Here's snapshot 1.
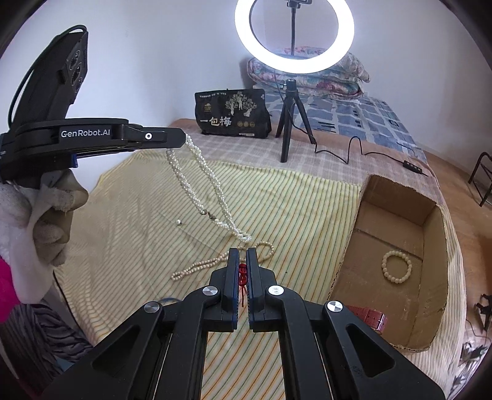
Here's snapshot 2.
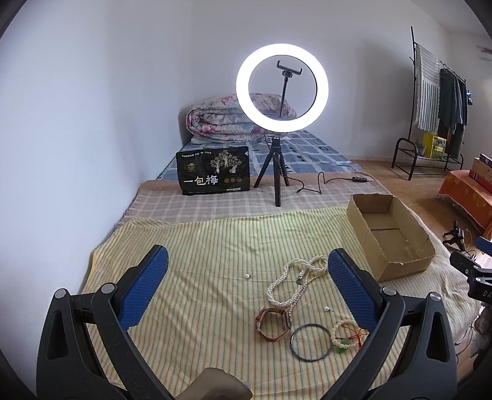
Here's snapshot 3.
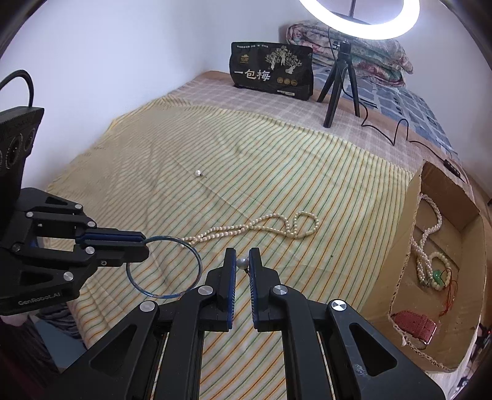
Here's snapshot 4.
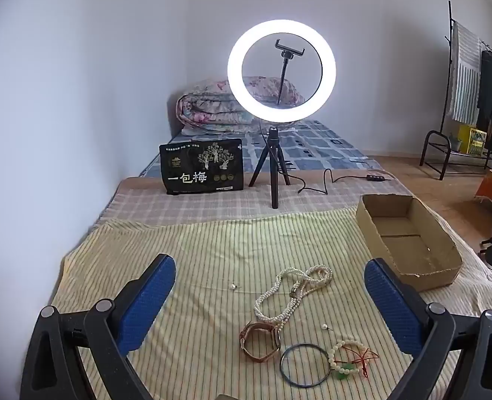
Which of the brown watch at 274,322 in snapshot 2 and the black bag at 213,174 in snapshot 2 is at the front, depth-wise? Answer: brown watch
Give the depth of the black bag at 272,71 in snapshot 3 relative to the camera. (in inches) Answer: 15.6
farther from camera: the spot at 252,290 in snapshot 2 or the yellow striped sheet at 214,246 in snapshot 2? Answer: yellow striped sheet at 214,246 in snapshot 2
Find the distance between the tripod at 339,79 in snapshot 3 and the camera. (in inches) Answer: 11.2
